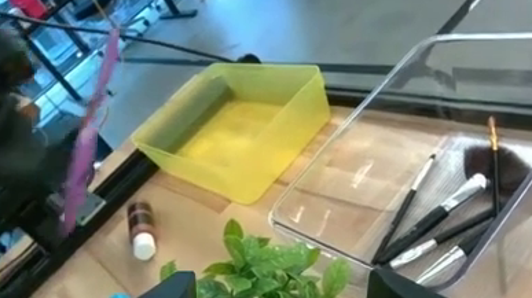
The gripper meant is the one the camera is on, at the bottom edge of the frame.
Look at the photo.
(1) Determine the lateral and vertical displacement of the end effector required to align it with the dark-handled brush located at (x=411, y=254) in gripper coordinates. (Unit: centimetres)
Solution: Shift 12 centimetres to the right and 10 centimetres down.
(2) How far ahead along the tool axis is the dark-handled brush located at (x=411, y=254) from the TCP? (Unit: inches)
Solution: It's 9 inches.
